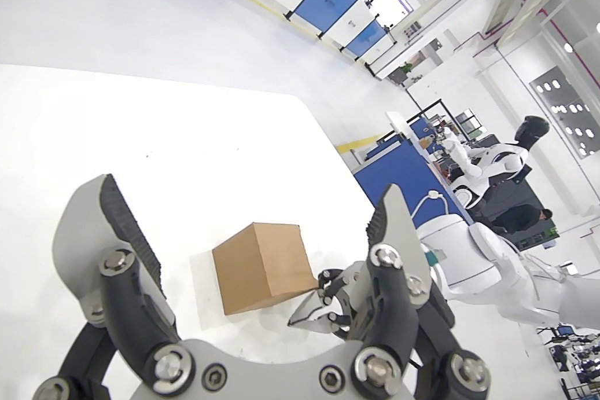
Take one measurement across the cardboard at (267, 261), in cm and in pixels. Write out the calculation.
True size: about 10.9 cm
Edges: (218, 278), (305, 250)
Size in the image = sqrt((305 - 218)^2 + (278 - 250)^2) = 91 px
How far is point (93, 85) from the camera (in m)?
0.346
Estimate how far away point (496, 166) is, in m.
2.035
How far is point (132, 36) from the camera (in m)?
1.556
